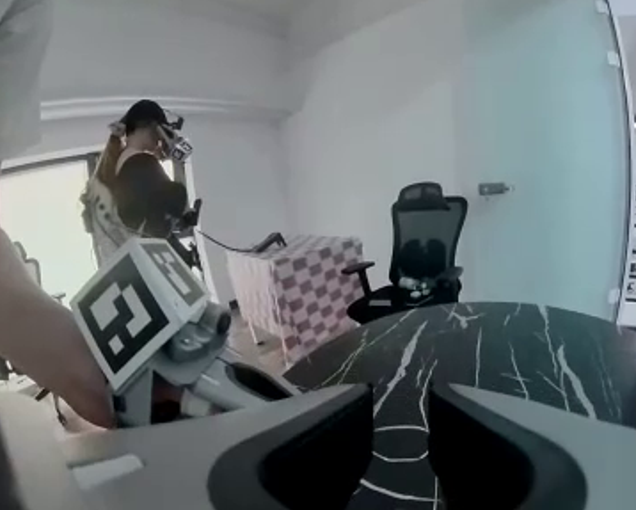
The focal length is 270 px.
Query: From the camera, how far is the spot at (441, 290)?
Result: 53.1in
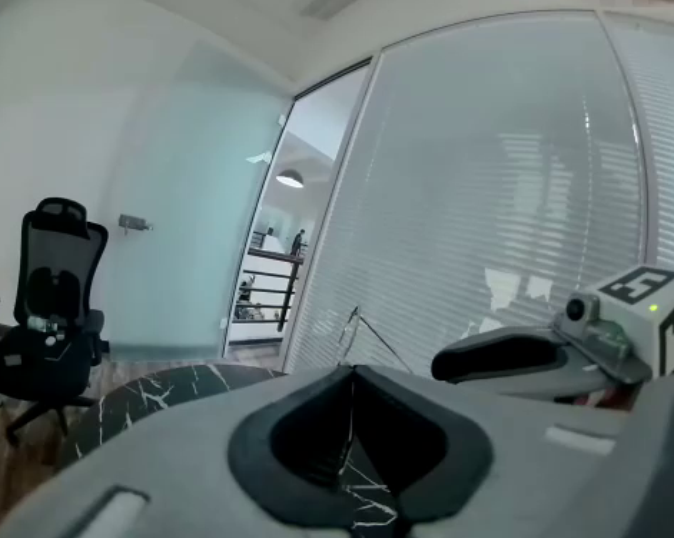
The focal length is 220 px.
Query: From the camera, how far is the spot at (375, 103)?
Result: 35.1in
